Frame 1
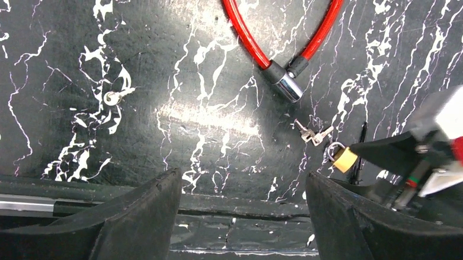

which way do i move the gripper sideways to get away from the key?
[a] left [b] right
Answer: [a]
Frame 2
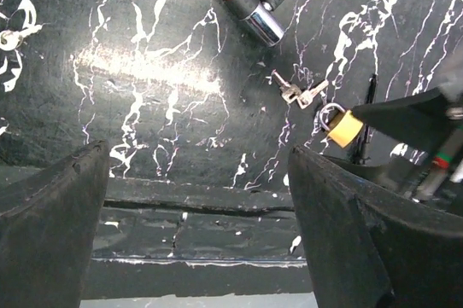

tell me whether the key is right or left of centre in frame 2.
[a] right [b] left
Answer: [a]
